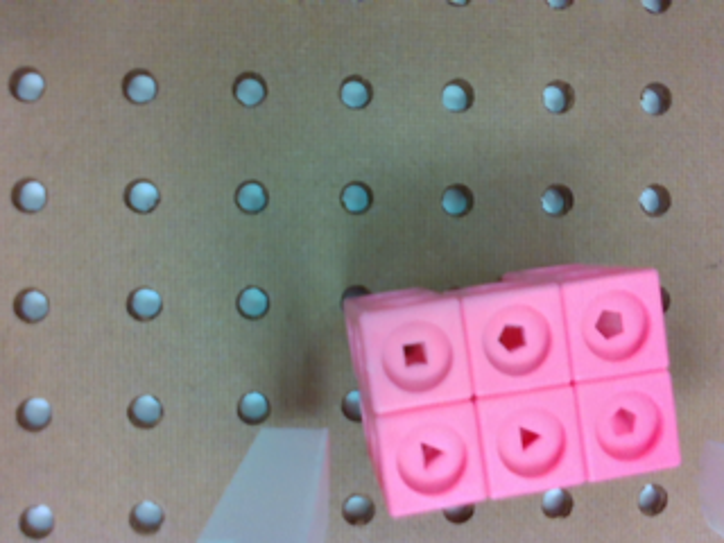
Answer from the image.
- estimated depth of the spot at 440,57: 17 centimetres.
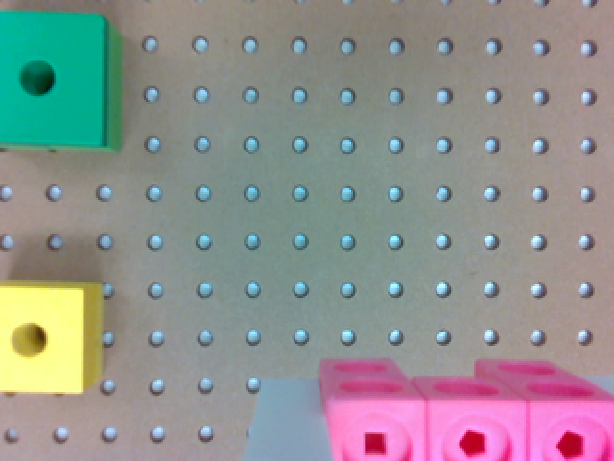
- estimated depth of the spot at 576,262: 31 centimetres.
